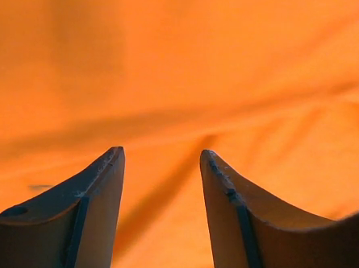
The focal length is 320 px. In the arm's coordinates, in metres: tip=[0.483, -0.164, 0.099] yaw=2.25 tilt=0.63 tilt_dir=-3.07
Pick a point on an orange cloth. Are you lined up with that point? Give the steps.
Orange cloth: at (165, 39)
Spot straight below the gripper: (116, 101)
Error right in the image ≈ 0.036 m
Error up in the image ≈ 0.042 m
Image right, in the arm's axes = (cos(yaw), sin(yaw)) = (cos(2.25), sin(2.25)) = (-0.628, 0.778)
Image up, in the arm's axes = (-sin(yaw), cos(yaw)) = (-0.778, -0.628)
Move = error right * image right + error up * image up = 0.036 * (-0.628, 0.778) + 0.042 * (-0.778, -0.628) = (-0.055, 0.002) m
Goal = tip + move = (0.483, -0.164) + (-0.055, 0.002) = (0.428, -0.162) m
Length of the move = sqrt((-0.055)^2 + 0.002^2) = 0.055 m
Lined up (within 0.02 m)? 0.055 >= 0.02, so no
